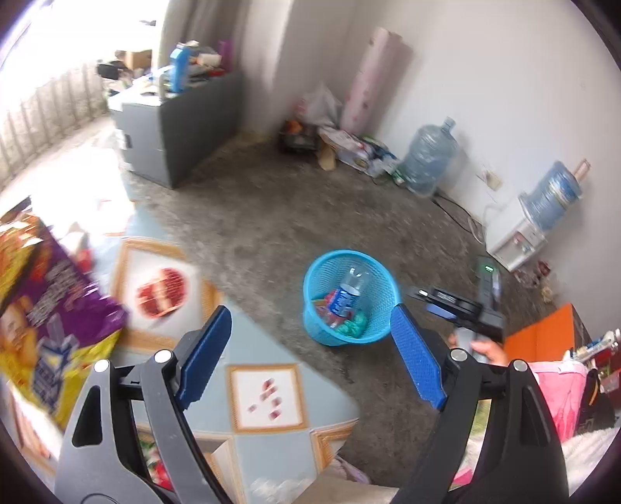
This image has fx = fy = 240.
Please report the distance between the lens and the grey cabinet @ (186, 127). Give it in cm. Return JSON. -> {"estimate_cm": 78.7}
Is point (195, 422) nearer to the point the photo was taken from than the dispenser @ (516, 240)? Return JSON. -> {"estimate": true}
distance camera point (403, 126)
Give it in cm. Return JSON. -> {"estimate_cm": 130.6}
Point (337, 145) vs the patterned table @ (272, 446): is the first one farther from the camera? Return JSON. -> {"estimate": true}
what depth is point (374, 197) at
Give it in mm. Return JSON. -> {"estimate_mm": 1164}
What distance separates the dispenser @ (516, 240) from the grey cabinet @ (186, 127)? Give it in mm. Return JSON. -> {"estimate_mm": 1810}
